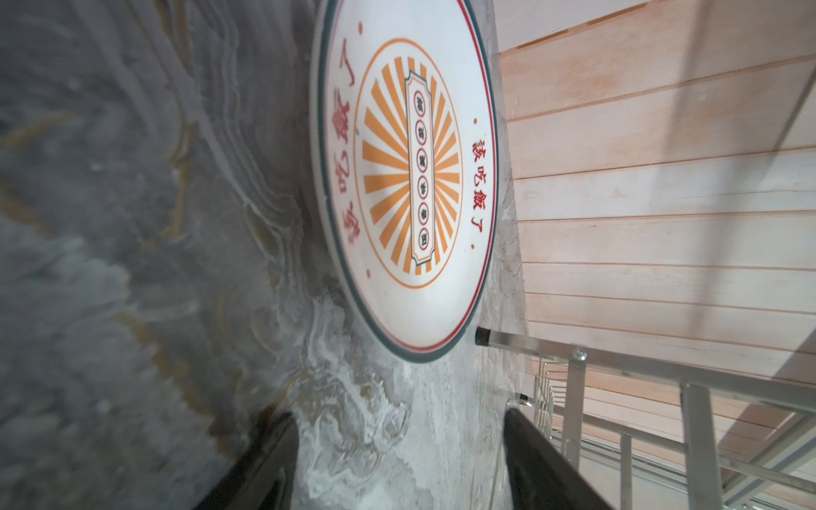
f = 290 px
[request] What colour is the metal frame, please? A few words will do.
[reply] Silver-grey
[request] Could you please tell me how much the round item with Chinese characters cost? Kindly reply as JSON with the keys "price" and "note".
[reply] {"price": null, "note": "The price can't be told from the photo."}
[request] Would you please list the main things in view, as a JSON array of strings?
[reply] ["round plate-like item with Chinese characters", "marbled surface", "metal frame", "wood-plank surface", "dark gripper fingers"]
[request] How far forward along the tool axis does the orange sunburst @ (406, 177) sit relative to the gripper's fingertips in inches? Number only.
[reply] 3
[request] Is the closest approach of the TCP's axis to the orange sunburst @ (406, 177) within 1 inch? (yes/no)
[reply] no
